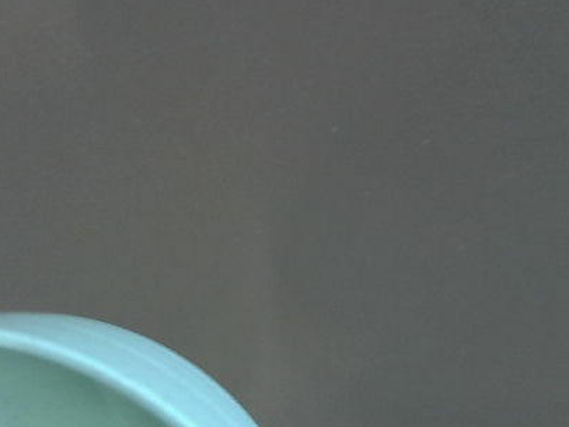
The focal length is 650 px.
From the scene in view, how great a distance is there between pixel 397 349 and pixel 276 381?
4.4cm

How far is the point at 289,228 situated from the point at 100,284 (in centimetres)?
7.7

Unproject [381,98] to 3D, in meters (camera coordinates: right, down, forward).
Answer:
(0.030, -0.036, 0.204)

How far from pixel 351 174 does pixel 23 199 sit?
12.5cm

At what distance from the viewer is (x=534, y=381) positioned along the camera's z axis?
206mm

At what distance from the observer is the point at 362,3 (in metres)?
0.201

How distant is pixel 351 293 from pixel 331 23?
8.7 cm

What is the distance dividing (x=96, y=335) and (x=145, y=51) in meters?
0.099

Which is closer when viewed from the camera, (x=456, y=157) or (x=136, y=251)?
(x=456, y=157)

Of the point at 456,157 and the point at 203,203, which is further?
the point at 203,203

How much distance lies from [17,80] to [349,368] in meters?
0.157

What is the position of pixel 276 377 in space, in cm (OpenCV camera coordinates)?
(-0.3, 5.8, 22.8)

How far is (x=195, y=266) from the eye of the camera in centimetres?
22.9

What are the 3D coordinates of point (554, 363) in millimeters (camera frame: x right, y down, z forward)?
(84, 47, 204)

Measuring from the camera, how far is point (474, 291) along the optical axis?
8.13 inches

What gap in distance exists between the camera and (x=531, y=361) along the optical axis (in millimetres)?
205

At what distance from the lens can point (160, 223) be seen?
22.9 cm

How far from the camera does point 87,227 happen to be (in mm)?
237

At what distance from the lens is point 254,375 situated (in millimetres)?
230

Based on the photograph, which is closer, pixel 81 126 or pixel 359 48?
pixel 359 48

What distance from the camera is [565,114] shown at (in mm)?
192
